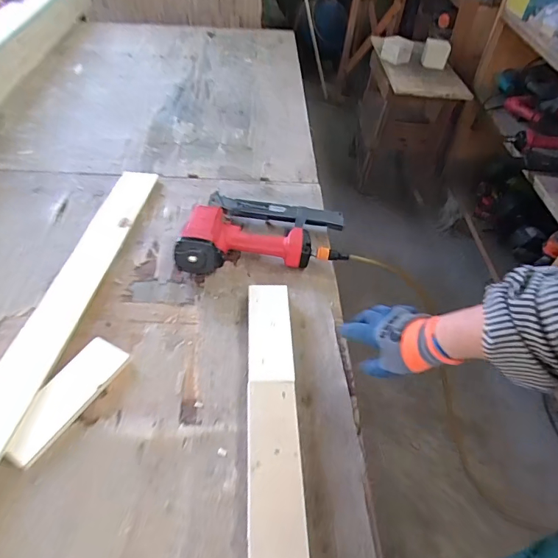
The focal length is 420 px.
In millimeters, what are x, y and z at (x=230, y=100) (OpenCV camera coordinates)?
(-163, -593, 1408)

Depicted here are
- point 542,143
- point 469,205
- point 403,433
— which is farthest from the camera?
point 469,205

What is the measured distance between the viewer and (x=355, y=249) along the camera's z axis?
201.1 cm

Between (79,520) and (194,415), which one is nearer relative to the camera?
(79,520)

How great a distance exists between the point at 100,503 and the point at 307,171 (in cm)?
88.2

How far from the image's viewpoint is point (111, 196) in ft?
3.151

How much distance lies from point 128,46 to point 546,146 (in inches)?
64.74

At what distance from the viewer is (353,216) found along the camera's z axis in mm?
2114

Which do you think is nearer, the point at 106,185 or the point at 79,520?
the point at 79,520

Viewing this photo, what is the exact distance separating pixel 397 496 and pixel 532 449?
443 mm

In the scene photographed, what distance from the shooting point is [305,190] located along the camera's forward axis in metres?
1.065

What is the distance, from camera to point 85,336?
0.713m

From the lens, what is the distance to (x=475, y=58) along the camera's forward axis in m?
2.020

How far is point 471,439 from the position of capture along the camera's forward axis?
1300 millimetres

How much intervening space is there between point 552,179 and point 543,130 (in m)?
0.237

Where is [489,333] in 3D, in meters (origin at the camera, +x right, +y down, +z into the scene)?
(0.211, 0.055, 0.426)

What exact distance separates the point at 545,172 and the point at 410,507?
3.825 feet

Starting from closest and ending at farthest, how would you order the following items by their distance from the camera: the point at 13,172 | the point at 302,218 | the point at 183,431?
1. the point at 183,431
2. the point at 302,218
3. the point at 13,172

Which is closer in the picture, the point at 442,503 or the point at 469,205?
the point at 442,503

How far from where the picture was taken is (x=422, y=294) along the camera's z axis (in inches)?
79.01

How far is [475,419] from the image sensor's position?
1334 millimetres

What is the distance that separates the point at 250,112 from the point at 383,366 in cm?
105.4

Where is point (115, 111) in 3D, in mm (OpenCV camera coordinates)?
(-510, -521, 1318)
